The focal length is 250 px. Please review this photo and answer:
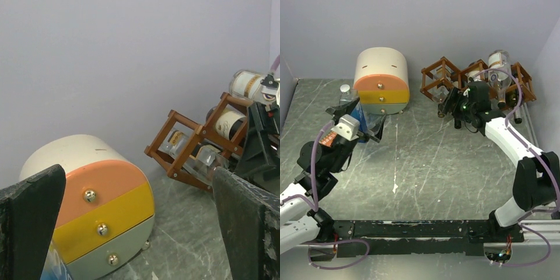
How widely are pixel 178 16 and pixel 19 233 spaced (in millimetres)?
667

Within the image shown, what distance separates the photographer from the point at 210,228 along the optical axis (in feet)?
1.836

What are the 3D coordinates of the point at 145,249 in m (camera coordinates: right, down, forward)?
(0.014, 0.237, 0.543)

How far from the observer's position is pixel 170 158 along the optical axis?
2.075ft

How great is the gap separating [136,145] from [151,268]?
0.324 m

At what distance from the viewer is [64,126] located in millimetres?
615

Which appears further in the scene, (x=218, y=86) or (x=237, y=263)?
(x=218, y=86)

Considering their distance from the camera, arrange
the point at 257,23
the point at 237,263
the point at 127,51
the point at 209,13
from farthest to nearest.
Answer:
the point at 257,23
the point at 209,13
the point at 127,51
the point at 237,263

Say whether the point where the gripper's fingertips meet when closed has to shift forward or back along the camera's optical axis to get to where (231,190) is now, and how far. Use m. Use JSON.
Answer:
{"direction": "back", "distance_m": 0.034}

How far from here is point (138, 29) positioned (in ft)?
2.008

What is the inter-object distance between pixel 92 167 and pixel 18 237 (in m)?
0.315

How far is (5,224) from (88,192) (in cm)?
32.6

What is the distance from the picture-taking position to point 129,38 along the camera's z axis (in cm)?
61.1

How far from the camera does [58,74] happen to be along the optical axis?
1.872 feet

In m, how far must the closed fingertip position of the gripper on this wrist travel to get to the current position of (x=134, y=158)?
0.581

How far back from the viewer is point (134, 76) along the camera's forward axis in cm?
64.8

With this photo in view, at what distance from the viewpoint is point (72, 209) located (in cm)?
40.9

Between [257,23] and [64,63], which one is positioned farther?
[257,23]

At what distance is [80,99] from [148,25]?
246 mm

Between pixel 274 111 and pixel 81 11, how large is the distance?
441mm

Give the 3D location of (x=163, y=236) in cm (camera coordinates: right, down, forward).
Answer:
(5.4, 21.9, 56.6)

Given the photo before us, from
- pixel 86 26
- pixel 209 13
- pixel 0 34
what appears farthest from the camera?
pixel 209 13

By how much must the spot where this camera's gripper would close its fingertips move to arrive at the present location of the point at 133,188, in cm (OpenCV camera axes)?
(-1.1, 6.9, 30.9)

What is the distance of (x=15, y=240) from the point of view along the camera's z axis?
0.094 metres

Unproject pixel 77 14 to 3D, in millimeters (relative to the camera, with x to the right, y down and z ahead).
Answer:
(-135, -271, 546)

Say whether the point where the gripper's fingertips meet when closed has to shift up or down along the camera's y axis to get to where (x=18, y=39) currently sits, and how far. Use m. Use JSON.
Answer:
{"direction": "up", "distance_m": 0.223}

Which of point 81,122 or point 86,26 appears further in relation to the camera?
point 81,122
